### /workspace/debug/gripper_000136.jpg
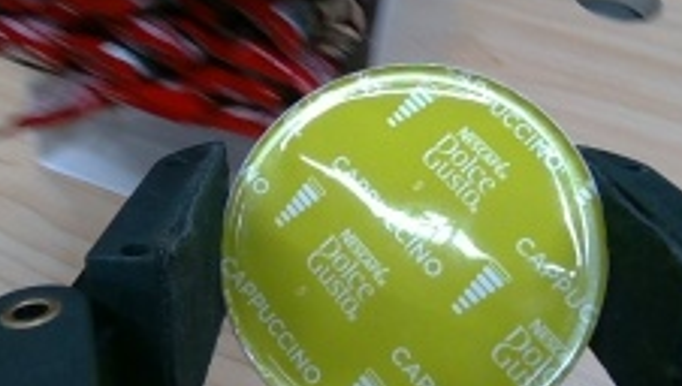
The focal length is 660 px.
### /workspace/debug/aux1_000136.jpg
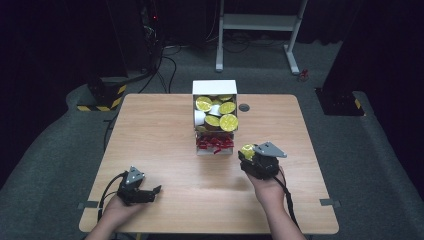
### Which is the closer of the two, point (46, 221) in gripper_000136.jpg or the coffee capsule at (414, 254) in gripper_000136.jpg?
That would be the coffee capsule at (414, 254) in gripper_000136.jpg.

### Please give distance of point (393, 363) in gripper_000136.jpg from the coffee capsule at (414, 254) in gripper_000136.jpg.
Estimated: 1.3 cm.

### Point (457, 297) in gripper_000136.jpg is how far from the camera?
About 7.9 cm.

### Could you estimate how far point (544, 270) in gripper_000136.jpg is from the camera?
Close to 7.9 cm.

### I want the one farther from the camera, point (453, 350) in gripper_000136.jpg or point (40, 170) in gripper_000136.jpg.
Point (40, 170) in gripper_000136.jpg, it's more distant.

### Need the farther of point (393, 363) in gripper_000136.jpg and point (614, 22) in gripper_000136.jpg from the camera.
Point (614, 22) in gripper_000136.jpg is the farther one.

